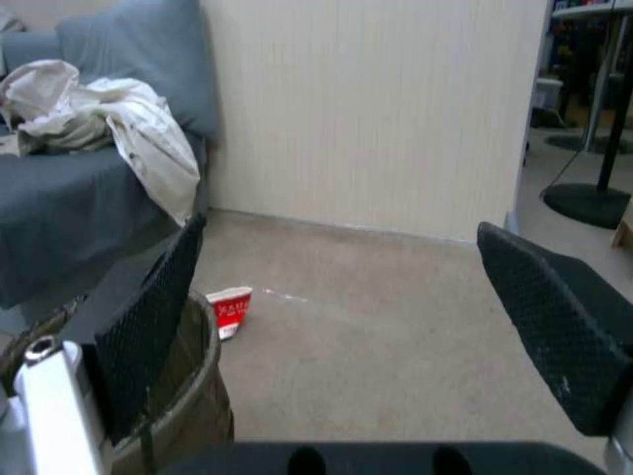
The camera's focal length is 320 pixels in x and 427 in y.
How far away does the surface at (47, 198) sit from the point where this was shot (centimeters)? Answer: 75.0
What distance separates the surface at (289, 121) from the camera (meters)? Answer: 1.217
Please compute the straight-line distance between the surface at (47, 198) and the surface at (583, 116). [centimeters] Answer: 394.0
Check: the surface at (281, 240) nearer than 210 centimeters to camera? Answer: yes
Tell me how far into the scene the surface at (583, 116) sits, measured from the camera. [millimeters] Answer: 3015
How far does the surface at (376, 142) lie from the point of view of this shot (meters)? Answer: 1.154
